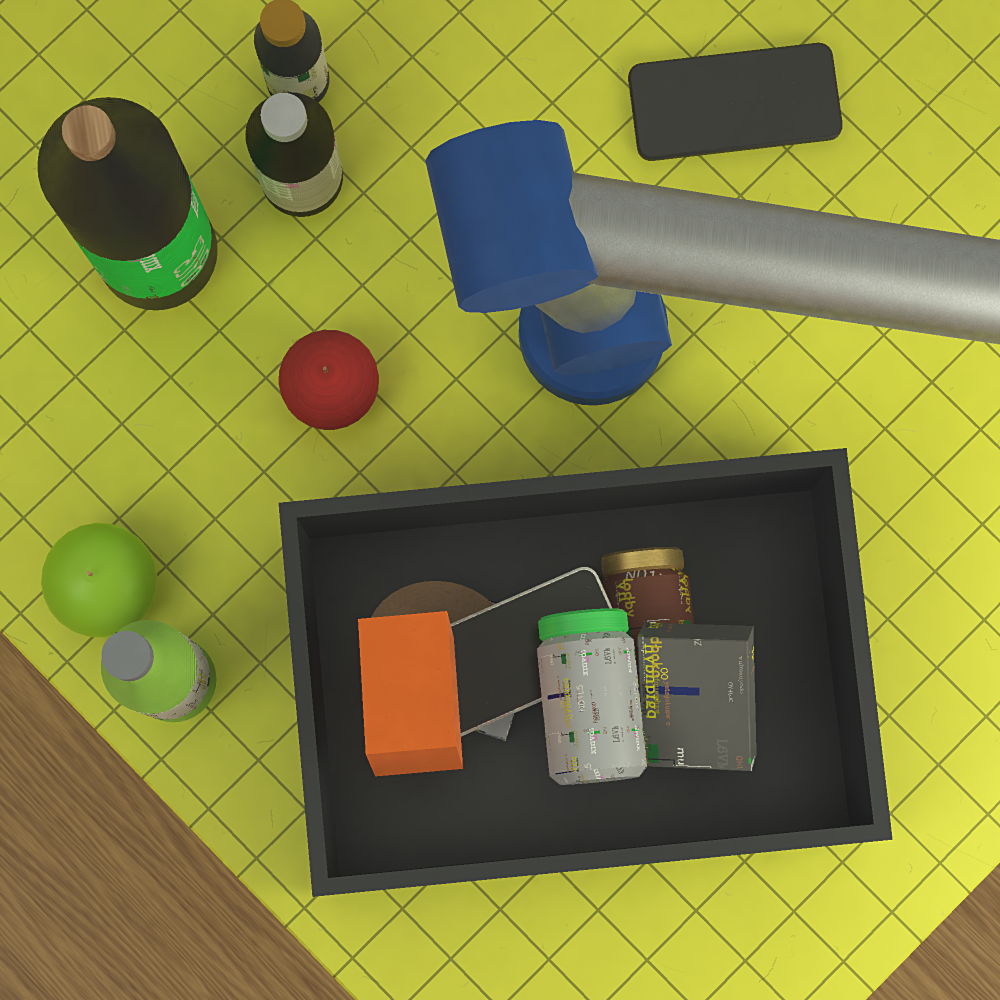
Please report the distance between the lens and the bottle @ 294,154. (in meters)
1.70
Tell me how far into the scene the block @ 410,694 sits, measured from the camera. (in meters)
1.63
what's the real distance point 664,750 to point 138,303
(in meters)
0.49
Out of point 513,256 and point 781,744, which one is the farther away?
point 781,744
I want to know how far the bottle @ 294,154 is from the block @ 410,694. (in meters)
0.37
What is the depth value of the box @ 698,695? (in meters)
1.67
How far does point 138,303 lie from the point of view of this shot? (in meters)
1.80
